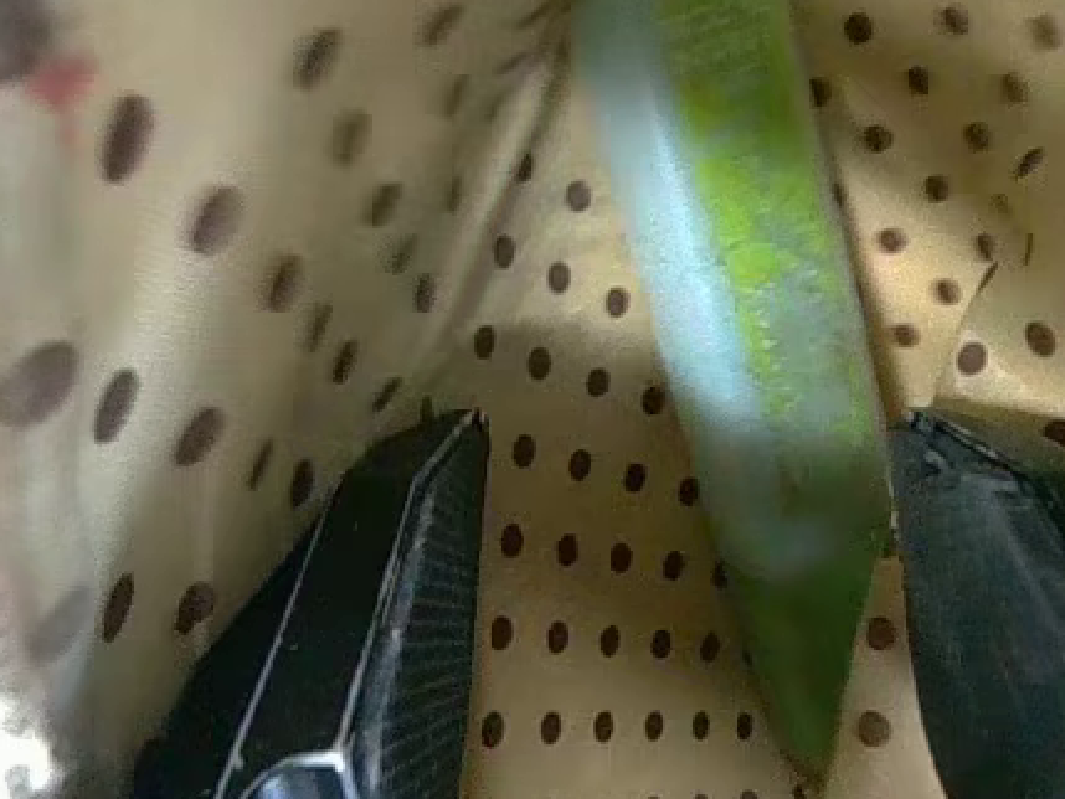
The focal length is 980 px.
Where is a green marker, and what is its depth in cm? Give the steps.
Position in the image: (721, 301)
Edges: (666, 368), (862, 314)
Size in pixels = √((862 − 666)² + (368 − 314)²) = 203 px
Physical size ≈ 2.2 cm
Depth = focal length × physical size / size in pixels = 980 × 2.2 / 203 = 10.6 cm
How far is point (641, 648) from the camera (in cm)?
11.2
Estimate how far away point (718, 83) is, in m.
0.102
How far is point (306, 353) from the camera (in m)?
0.073
